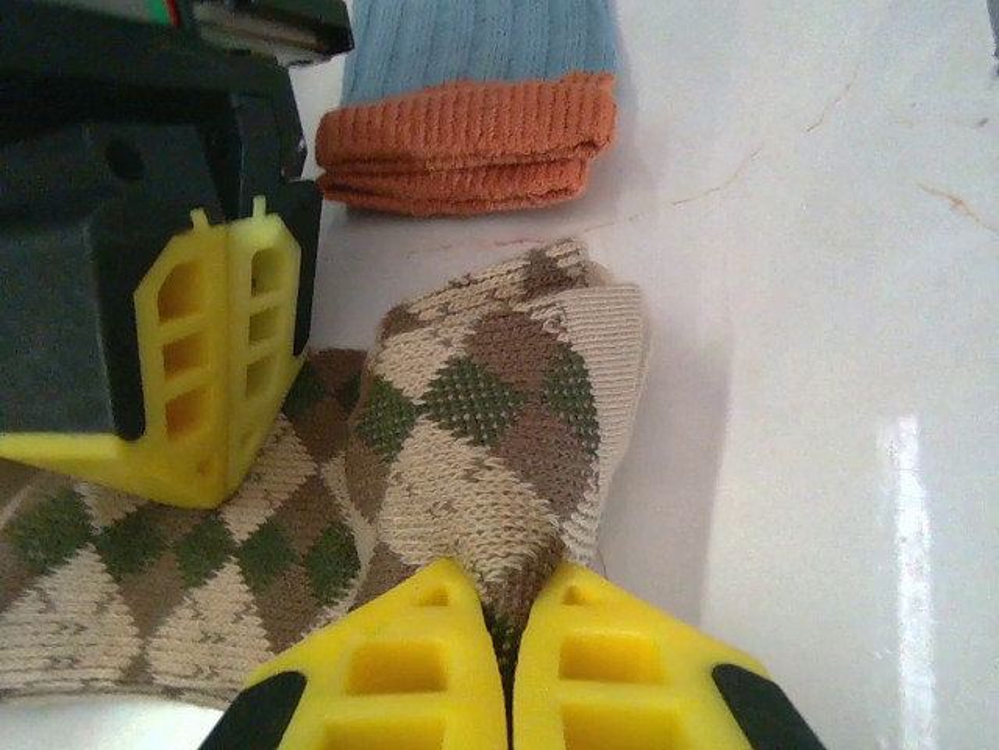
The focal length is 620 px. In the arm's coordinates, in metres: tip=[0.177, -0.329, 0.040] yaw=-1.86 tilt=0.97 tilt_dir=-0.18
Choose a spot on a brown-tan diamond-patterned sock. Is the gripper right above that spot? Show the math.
Brown-tan diamond-patterned sock: pixel (486, 424)
Spot straight below the gripper: (510, 602)
Error right in the picture ≈ -0.002 m
Error up in the picture ≈ 0.023 m
Picture right, in the arm's axes = (cos(yaw), sin(yaw)) = (cos(-1.86), sin(-1.86)) = (-0.285, -0.958)
Picture up, in the arm's axes = (-sin(yaw), cos(yaw)) = (0.958, -0.285)
Move = error right · picture right + error up · picture up = -0.002 · (-0.285, -0.958) + 0.023 · (0.958, -0.285) = (0.023, -0.005) m
Target = tip + move = (0.177, -0.329) + (0.023, -0.005) = (0.200, -0.334) m
Distance to move = √(0.023² + (-0.005)²) = 0.024 m
Lined up (within 0.02 m)? 0.024 ≥ 0.02, so no
